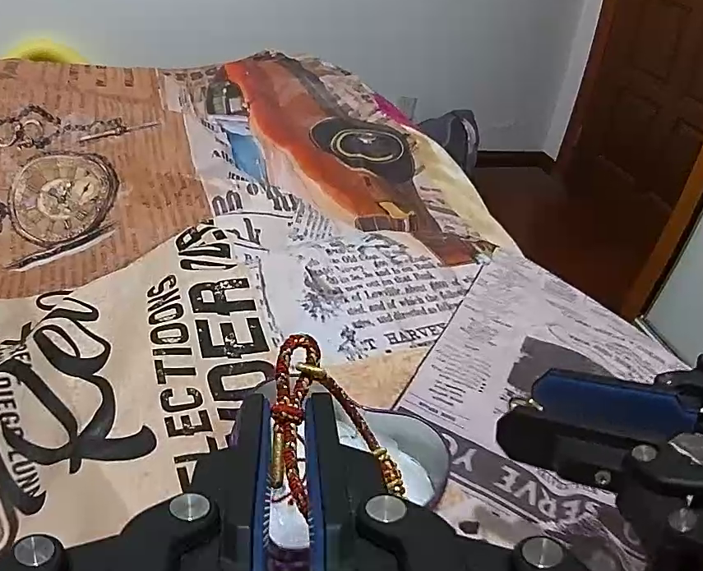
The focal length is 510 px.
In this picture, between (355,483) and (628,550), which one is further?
(628,550)

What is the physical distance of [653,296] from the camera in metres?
1.209

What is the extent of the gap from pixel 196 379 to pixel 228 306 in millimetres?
60

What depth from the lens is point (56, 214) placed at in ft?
1.546

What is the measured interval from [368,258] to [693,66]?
181.1cm

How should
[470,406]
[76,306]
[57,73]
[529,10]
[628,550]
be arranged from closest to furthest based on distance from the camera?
[628,550]
[470,406]
[76,306]
[57,73]
[529,10]

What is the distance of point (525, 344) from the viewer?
33.7 centimetres

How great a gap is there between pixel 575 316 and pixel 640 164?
1.777 metres

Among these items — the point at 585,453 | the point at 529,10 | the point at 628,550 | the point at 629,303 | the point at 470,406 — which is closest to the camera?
the point at 585,453

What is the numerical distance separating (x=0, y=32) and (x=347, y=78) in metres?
0.976

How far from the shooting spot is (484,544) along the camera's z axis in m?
0.076

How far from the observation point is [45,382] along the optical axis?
259mm

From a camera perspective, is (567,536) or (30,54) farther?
(30,54)

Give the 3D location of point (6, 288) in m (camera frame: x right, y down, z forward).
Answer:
(-0.325, 0.004, 0.399)

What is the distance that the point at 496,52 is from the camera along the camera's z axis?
1.767m

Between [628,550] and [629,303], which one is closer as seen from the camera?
[628,550]

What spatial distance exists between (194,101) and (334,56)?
91.9 cm

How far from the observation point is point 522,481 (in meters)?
0.244

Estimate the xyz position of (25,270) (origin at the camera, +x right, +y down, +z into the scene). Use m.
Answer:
(-0.319, -0.014, 0.423)

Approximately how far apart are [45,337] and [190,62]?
126.4 centimetres

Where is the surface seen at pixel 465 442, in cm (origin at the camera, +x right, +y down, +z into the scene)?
(6.4, 8.5, 26.4)

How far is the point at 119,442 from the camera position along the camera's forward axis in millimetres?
223

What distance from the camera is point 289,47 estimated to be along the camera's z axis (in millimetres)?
1418
